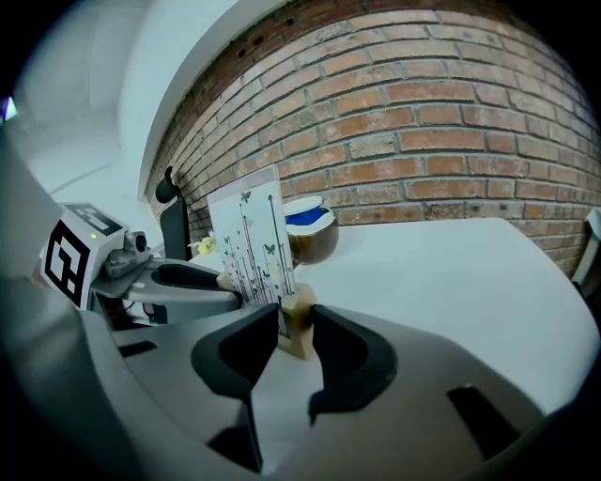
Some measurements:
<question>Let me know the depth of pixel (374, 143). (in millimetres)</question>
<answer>279 mm</answer>
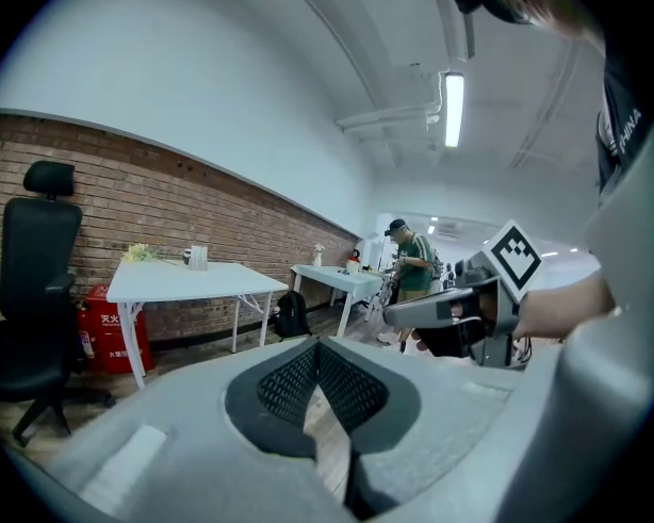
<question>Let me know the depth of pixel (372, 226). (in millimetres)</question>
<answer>3361 mm</answer>
